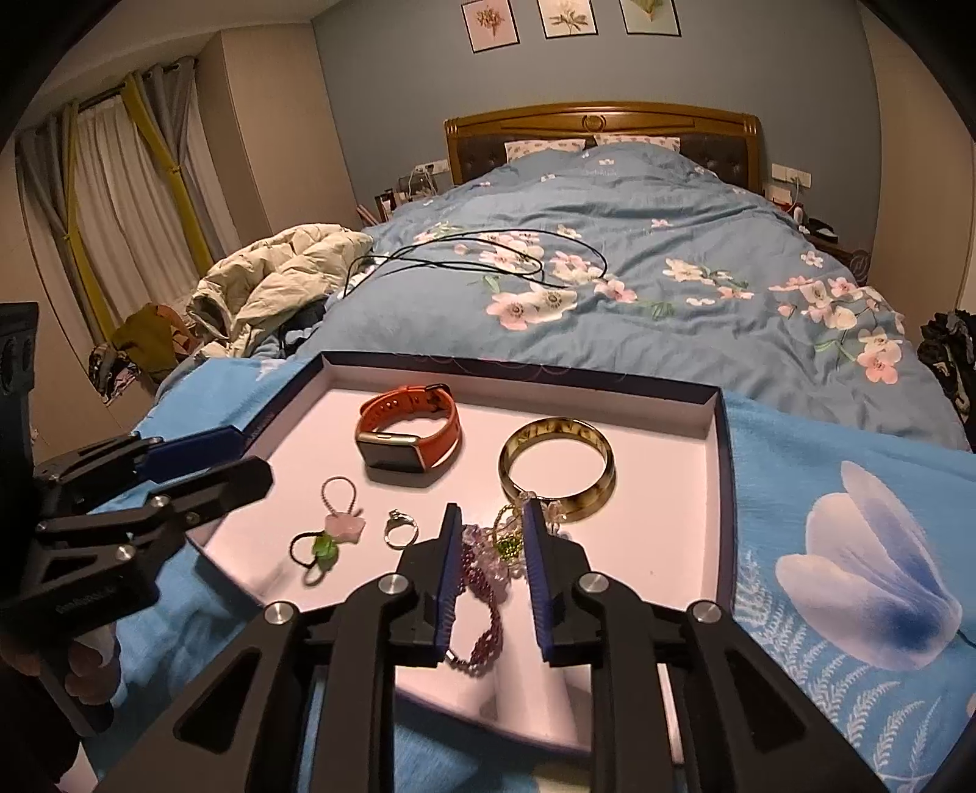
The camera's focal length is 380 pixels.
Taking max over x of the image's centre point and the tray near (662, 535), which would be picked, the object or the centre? The object.
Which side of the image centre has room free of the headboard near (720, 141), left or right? Left.
